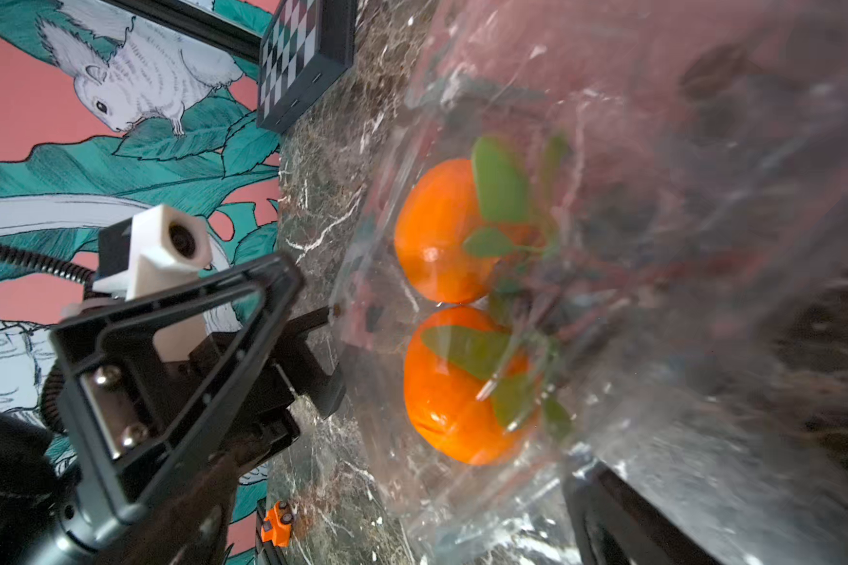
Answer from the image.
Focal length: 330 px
Operator: How far sideways must you move the gripper to be aligned with the small orange block at 276,524? Report lengths in millimetres. Positive means left.
Robot: 157
Operator: 100 millimetres forward along the gripper axis — would that still leave it short of the small orange block at 276,524? (yes/no)
Robot: yes
Operator: How much up or down, in end-effector terms, separates the jaws' aim from the small orange block at 276,524? Report lengths in millimetres. Count up as positive.
Robot: -351
